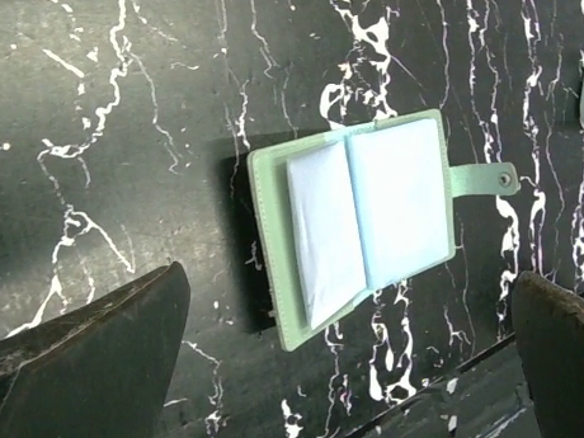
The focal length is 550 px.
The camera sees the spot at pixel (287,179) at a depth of 0.272 meters.
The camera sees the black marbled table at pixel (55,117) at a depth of 0.239 meters.
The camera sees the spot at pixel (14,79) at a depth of 0.230 meters.
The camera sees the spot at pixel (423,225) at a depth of 0.350 meters.
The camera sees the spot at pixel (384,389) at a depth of 0.359 meters.
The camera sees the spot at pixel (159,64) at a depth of 0.259 meters.
